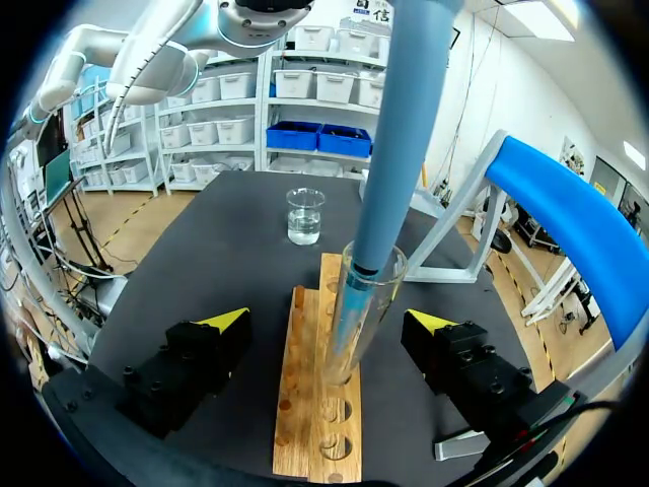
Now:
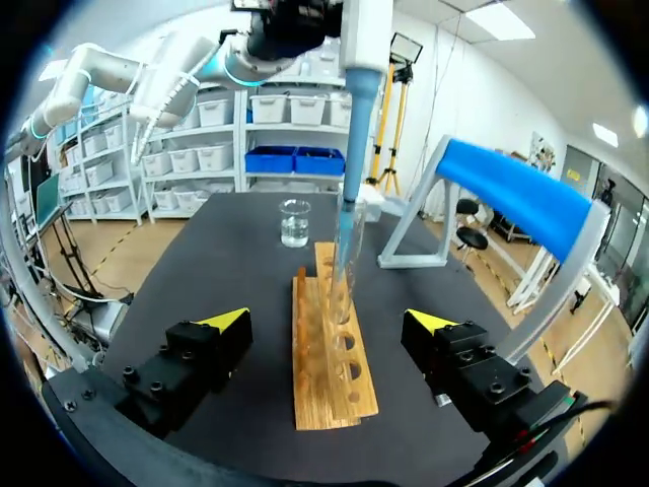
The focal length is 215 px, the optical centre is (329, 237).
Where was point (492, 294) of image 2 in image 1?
[507, 301]
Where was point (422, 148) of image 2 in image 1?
[453, 138]
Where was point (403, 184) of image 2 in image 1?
[430, 173]
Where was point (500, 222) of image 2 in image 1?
[525, 225]
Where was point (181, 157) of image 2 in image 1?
[199, 130]
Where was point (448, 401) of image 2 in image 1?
[446, 456]
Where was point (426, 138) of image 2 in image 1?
[457, 128]
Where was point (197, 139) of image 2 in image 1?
[217, 112]
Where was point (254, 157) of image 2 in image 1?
[275, 132]
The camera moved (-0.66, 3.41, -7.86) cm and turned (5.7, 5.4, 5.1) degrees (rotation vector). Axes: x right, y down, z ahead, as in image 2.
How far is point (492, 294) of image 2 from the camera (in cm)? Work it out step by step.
In image 1: (507, 301)
Lens distortion: too large to triangulate
Depth by eye ≈ 144.1 cm
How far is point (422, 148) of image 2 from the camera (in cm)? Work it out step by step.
In image 1: (453, 138)
Lens distortion: too large to triangulate
Depth by eye ≈ 227.1 cm
